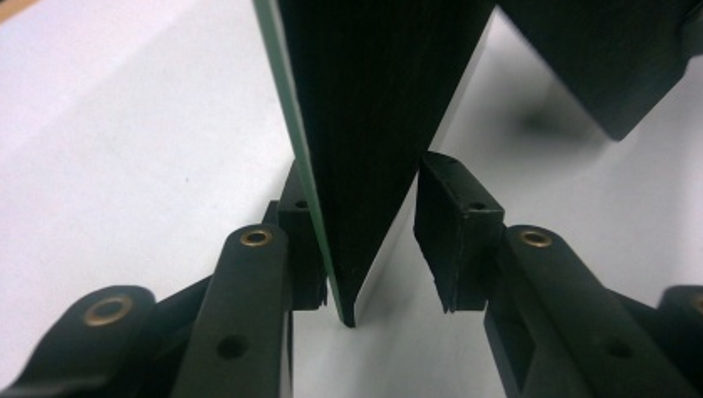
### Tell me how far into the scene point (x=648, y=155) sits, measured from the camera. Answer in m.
It's 0.143 m away.

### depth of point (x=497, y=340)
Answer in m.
Approximately 0.076 m.

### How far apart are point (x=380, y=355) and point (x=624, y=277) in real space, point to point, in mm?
I get 83 mm.

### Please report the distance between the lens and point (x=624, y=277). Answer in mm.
118 mm, roughly.

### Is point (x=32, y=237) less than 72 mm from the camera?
no

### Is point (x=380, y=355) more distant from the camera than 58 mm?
yes

